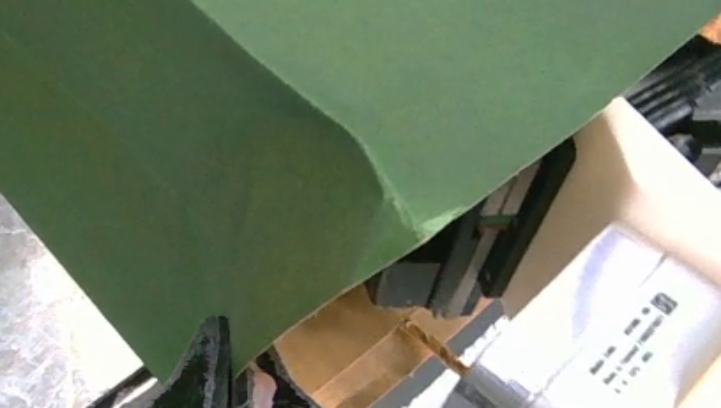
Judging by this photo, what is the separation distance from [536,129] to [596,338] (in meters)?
0.033

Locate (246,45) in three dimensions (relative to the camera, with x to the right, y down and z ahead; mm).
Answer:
(-16, -22, 108)

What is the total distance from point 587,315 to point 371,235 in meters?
0.039

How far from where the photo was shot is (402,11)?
4.59 inches

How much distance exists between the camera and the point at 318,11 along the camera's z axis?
11.3cm

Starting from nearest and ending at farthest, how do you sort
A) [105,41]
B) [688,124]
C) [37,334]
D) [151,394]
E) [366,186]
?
[366,186], [105,41], [688,124], [37,334], [151,394]

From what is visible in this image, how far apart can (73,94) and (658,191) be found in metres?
0.104

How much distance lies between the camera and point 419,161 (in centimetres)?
10.6

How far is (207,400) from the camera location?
96mm

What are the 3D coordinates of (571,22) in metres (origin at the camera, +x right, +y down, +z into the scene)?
(0.031, -0.027, 0.123)

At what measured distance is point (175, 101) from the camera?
12.2 centimetres

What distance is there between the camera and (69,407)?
31.9 cm

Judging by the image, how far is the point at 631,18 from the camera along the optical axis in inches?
4.92

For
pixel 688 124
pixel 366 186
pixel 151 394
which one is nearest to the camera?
pixel 366 186

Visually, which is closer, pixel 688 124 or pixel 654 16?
pixel 654 16

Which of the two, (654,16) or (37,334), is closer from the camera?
(654,16)

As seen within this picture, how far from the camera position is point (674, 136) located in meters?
0.177

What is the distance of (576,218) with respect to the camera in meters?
0.142

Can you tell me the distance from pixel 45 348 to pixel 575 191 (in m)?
0.250

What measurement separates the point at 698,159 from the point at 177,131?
11.7 cm

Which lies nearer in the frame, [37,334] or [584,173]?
[584,173]

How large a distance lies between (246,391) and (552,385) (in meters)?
0.046

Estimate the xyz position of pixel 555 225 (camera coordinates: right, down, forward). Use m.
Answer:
(0.035, 0.004, 0.147)
